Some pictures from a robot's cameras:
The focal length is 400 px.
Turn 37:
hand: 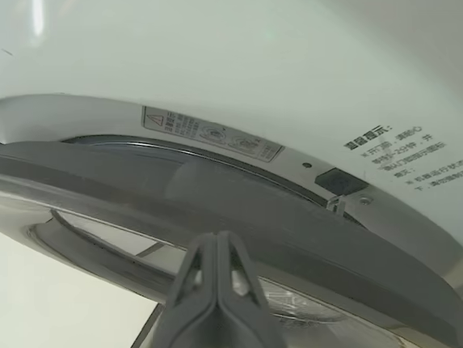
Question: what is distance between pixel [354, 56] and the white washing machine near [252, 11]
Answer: About 3.7 cm, straight-line.

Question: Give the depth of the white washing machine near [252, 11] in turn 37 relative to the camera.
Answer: About 13.7 cm.

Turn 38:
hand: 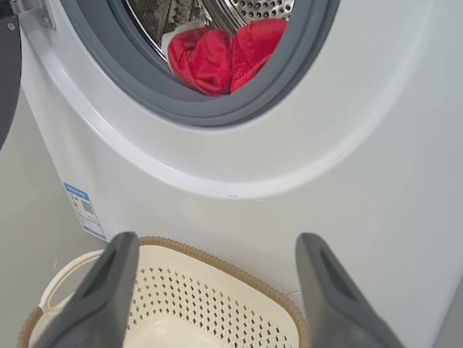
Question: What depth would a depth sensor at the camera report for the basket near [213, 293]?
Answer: The depth is 53.2 cm.

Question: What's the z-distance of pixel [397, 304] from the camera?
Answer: I'd say 40.0 cm.

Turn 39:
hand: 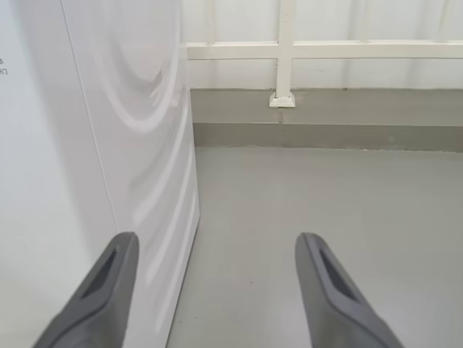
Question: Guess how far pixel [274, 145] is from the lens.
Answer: Its depth is about 120.4 cm.

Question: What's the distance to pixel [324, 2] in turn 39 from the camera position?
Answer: 122.3 cm from the camera.

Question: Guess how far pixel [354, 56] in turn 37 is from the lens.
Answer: Somewhere near 13.8 cm.

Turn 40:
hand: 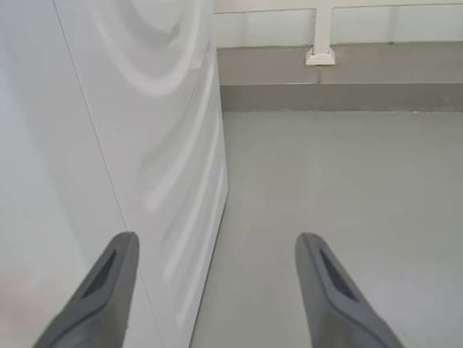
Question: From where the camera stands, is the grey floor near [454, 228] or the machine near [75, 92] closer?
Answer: the machine

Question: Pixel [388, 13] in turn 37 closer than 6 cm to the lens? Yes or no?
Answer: No

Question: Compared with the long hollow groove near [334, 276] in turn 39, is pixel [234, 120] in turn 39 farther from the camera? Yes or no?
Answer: Yes

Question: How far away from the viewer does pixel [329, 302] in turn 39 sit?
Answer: Close to 8.4 cm.

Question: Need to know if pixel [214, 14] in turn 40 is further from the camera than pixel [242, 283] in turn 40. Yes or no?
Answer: Yes

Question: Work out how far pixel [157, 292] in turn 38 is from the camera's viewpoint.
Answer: Looks like 58.8 cm.

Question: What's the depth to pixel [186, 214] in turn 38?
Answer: Depth: 52.4 cm.

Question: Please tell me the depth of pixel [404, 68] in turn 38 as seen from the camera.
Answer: Around 29.6 cm.

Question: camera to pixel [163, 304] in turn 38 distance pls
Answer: Its depth is about 59.7 cm.

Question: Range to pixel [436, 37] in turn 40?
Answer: The depth is 124.0 cm.

